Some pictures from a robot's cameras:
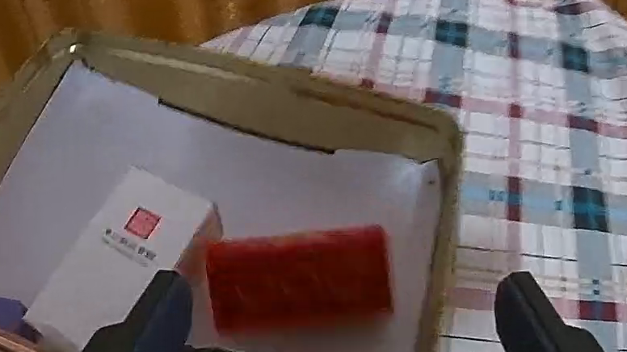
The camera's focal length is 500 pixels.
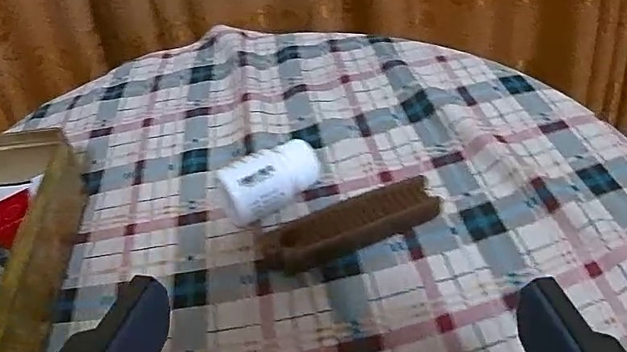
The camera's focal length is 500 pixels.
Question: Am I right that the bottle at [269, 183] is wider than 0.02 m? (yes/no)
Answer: yes

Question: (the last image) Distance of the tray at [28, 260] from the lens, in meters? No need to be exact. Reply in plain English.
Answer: Approximately 0.22 m.

